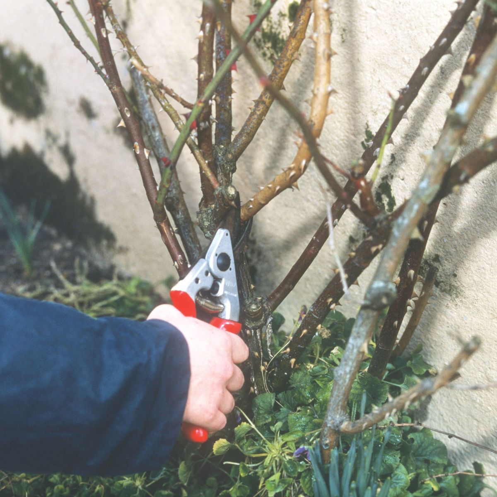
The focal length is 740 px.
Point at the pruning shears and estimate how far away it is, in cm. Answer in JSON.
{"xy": [213, 290], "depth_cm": 67.0}
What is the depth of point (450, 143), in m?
0.515
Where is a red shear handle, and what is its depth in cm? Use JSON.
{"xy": [216, 322], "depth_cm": 67.1}
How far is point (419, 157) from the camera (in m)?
0.700
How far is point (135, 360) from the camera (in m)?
0.597
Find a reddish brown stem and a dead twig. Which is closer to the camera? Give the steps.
Reddish brown stem: at (201, 88), depth ≈ 70.7 cm
Dead twig: at (411, 393), depth ≈ 55.3 cm
Compare the depths: 55.3 < 70.7
Closer: dead twig
